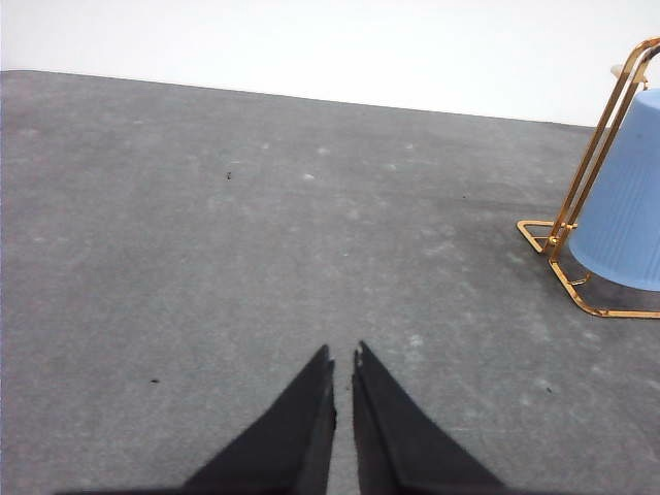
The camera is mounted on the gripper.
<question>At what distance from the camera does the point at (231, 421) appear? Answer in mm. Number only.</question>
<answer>232</answer>
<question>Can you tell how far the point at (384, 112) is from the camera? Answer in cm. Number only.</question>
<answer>68.5</answer>
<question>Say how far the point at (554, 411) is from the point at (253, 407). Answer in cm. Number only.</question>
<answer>16.5</answer>
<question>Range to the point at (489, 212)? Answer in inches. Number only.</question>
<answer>18.0</answer>
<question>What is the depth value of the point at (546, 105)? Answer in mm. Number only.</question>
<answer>719</answer>
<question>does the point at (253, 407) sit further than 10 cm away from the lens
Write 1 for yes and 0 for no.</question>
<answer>1</answer>
